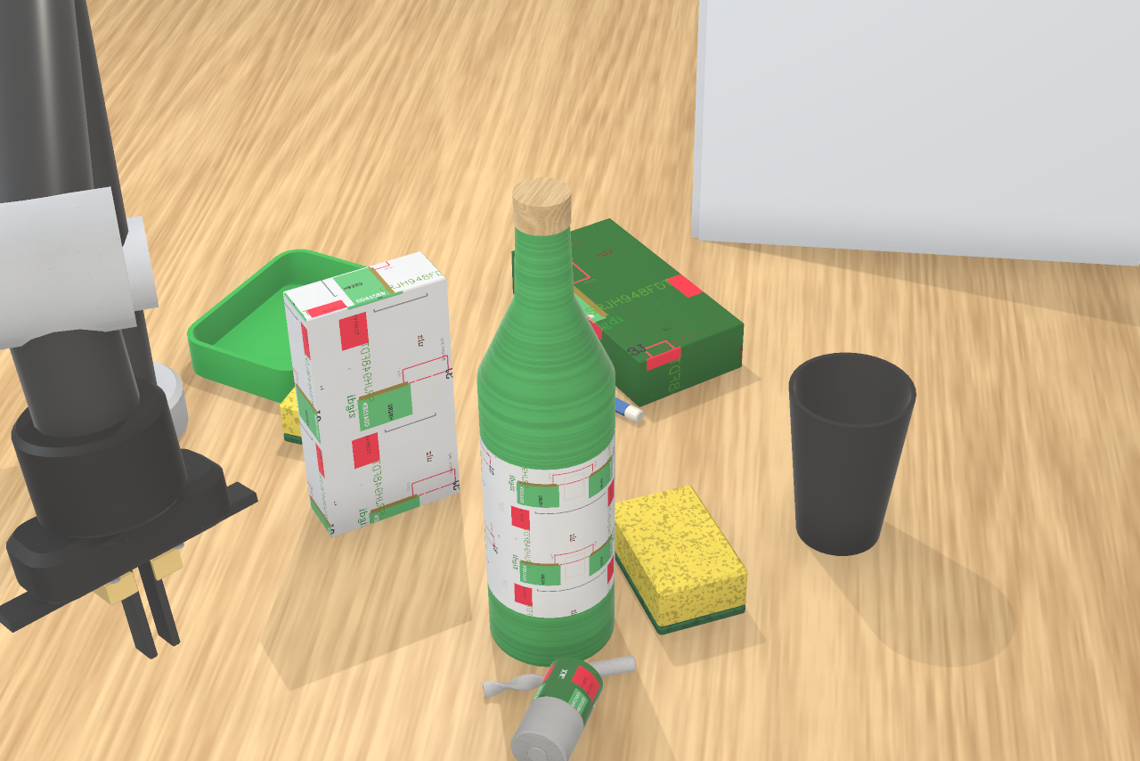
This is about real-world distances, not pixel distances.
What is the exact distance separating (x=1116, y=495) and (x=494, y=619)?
0.428 metres

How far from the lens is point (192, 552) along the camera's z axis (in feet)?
3.701

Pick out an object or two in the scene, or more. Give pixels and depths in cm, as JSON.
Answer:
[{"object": "sponge", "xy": [678, 560], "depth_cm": 106.4}, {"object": "box", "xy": [649, 315], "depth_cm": 127.0}]

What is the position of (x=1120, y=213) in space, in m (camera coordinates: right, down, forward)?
(0.427, -0.129, 1.365)

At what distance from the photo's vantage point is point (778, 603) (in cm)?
108.4

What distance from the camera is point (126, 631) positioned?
1071 mm

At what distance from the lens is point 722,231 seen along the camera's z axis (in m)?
1.421

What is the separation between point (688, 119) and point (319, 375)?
2.090ft

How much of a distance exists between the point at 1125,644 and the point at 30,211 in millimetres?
681

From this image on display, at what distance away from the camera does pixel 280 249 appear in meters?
1.425

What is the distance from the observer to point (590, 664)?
1.031m

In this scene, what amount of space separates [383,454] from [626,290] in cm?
26.4

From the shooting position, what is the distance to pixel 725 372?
1278 millimetres

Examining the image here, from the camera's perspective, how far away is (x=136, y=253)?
1133 mm

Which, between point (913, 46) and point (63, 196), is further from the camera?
point (913, 46)

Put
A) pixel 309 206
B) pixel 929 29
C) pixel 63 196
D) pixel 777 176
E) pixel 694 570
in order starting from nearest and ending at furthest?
pixel 63 196 < pixel 694 570 < pixel 929 29 < pixel 777 176 < pixel 309 206

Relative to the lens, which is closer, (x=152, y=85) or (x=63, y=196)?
(x=63, y=196)

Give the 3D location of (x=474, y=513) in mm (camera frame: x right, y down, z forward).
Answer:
(-63, 87, 1156)
